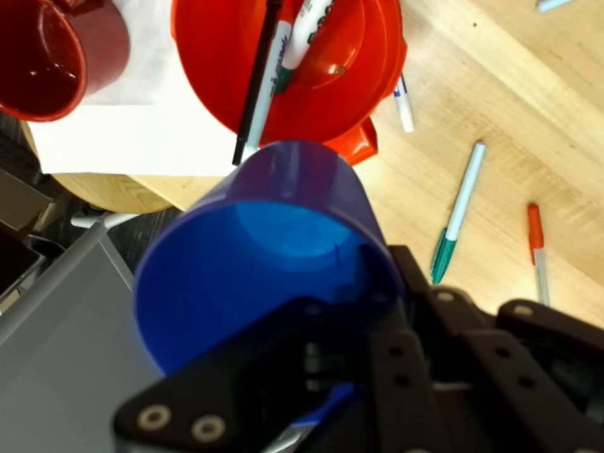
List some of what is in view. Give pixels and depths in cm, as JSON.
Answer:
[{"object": "red-capped pen", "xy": [536, 239], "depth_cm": 39.9}, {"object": "blue cup", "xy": [203, 270], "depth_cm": 17.6}, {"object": "dark red mug", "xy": [108, 53], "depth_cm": 33.8}, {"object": "green-capped pen", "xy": [460, 207], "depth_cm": 39.4}, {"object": "red bowl-like cup", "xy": [354, 82], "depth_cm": 33.3}]

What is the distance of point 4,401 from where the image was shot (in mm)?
999

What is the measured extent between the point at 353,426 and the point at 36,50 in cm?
39.8

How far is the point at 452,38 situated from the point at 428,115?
59 mm

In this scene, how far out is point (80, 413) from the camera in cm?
121.9

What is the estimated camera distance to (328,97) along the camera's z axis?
13.78 inches

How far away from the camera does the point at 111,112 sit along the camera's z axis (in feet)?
1.299

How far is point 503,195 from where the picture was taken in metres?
0.395

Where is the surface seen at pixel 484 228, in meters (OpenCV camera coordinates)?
(0.163, 0.001, 0.412)

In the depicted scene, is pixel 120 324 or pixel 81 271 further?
pixel 120 324

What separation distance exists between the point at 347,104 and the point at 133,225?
1485 mm

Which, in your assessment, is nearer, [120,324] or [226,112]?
[226,112]

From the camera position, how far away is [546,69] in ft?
1.120

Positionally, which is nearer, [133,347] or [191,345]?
[191,345]

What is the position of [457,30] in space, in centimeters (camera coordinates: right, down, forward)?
(11.4, -14.3, 33.7)

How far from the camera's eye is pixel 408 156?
390 mm

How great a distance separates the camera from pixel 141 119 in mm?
395

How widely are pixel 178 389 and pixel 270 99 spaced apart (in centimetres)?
24.5
